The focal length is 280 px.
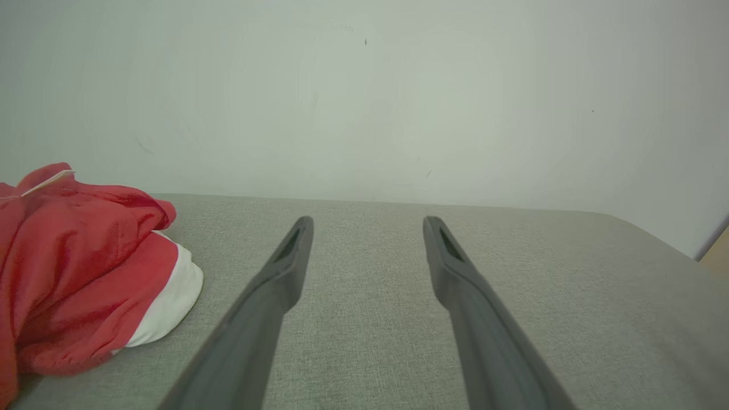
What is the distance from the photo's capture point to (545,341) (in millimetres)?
241

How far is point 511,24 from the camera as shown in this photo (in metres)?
0.519

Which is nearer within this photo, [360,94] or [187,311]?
[187,311]

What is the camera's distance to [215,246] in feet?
0.967

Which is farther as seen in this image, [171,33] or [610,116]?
[610,116]

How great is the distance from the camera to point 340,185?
60.2 cm

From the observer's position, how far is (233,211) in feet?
1.206

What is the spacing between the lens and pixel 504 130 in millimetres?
613

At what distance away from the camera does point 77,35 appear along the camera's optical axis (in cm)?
41.4

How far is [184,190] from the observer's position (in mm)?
546

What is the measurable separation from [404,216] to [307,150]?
0.256 metres

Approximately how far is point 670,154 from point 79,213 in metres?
1.198

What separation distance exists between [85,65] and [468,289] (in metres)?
0.652

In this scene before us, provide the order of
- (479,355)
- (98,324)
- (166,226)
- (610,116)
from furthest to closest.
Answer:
1. (610,116)
2. (166,226)
3. (98,324)
4. (479,355)

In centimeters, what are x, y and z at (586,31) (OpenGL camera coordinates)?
(45.6, 34.0, -54.7)

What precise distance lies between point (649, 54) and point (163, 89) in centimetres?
100.8

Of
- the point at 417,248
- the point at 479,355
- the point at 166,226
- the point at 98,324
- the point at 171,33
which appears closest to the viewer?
the point at 479,355

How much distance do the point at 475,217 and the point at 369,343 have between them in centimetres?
29.7

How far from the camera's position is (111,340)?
0.172 meters

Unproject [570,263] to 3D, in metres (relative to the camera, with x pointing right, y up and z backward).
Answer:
(0.269, -0.086, -0.354)

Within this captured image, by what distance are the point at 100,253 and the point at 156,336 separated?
0.078 metres

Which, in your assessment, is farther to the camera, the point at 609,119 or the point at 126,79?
the point at 609,119

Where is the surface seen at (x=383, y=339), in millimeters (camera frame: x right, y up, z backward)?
(16, -114, -221)
